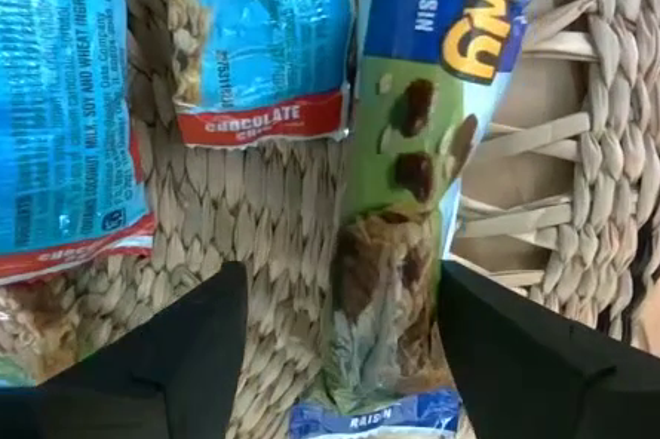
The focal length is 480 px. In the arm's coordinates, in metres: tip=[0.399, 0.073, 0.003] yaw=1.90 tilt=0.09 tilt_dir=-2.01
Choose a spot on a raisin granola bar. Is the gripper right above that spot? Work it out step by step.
Raisin granola bar: pixel (390, 261)
Where the gripper would land: (351, 286)
Offset right in the picture ≈ 0.006 m
Offset up in the picture ≈ 0.014 m
Picture right, in the arm's axes = (cos(yaw), sin(yaw)) = (cos(1.90), sin(1.90)) = (-0.323, 0.946)
Picture up, in the arm's axes = (-sin(yaw), cos(yaw)) = (-0.946, -0.323)
Move = offset right * picture right + offset up * picture up = 0.006 * (-0.323, 0.946) + 0.014 * (-0.946, -0.323) = (-0.015, 0.001) m
Target = tip + move = (0.399, 0.073) + (-0.015, 0.001) = (0.384, 0.074) m
Length of the move = sqrt((-0.015)^2 + 0.001^2) = 0.015 m
Lined up (within 0.02 m)? 0.015 < 0.02, so yes
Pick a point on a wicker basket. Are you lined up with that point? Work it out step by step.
Wicker basket: pixel (605, 134)
Where the gripper would land: (351, 286)
Offset right in the picture ≈ 0.053 m
Offset up in the picture ≈ 0.035 m
Picture right, in the arm's axes = (cos(yaw), sin(yaw)) = (cos(1.90), sin(1.90)) = (-0.323, 0.946)
Picture up, in the arm's axes = (-sin(yaw), cos(yaw)) = (-0.946, -0.323)
Move = offset right * picture right + offset up * picture up = 0.053 * (-0.323, 0.946) + 0.035 * (-0.946, -0.323) = (-0.050, 0.039) m
Target = tip + move = (0.399, 0.073) + (-0.050, 0.039) = (0.349, 0.112) m
Length of the move = sqrt((-0.050)^2 + 0.039^2) = 0.063 m
Lined up (within 0.02 m)? 0.063 >= 0.02, so no
